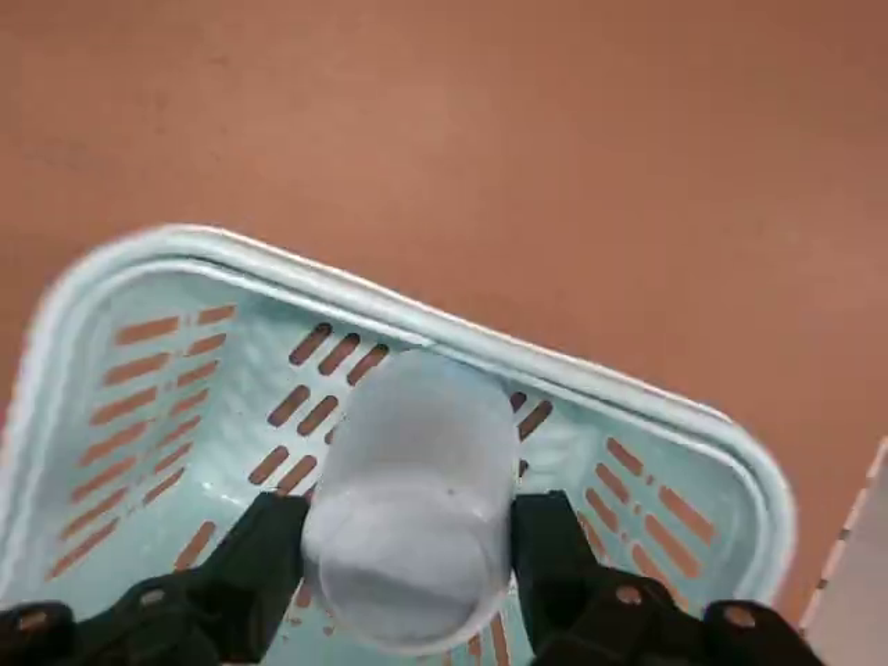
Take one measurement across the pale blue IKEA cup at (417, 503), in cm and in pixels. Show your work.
Real span: about 4.7 cm
Opposite edges: (320, 474), (509, 531)
Apparent span = sqrt((509 - 320)^2 + (531 - 474)^2) = 197 px
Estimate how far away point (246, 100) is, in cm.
30.4
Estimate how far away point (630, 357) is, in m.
0.342
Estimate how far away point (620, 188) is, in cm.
32.4
